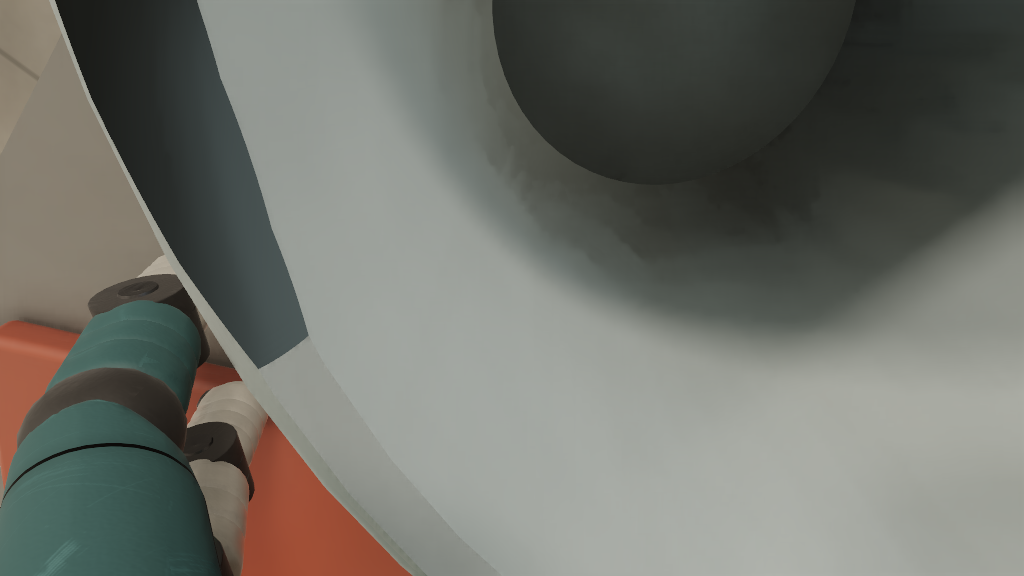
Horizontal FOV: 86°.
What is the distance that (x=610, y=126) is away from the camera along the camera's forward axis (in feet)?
0.405

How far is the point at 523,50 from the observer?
11.7cm

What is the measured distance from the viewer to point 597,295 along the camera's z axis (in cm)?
6.5

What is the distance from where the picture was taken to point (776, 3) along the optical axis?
0.113 meters

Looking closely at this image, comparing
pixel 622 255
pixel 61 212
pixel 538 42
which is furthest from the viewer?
pixel 61 212

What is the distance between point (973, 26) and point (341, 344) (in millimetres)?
110

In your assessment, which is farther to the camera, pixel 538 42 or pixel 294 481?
pixel 294 481

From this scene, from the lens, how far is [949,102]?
8.7 centimetres

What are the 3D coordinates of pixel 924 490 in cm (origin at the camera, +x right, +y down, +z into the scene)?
(3.6, 1.8, 4.8)

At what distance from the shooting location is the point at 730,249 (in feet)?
0.311

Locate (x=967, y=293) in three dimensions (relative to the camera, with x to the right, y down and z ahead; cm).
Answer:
(5.5, 0.1, 6.7)

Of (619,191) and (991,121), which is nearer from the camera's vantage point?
(991,121)

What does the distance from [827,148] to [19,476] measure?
0.436 ft

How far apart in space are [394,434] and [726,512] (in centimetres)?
3.1

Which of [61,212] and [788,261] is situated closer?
[788,261]

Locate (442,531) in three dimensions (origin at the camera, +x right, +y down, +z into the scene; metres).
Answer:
(-0.003, 0.010, 0.022)

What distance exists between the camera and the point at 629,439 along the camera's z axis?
1.71 inches

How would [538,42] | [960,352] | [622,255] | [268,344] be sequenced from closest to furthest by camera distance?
1. [268,344]
2. [960,352]
3. [622,255]
4. [538,42]

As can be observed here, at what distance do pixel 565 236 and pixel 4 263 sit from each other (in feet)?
0.528

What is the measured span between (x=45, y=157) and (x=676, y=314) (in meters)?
0.155

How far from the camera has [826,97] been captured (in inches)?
4.58

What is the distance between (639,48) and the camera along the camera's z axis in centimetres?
11.7
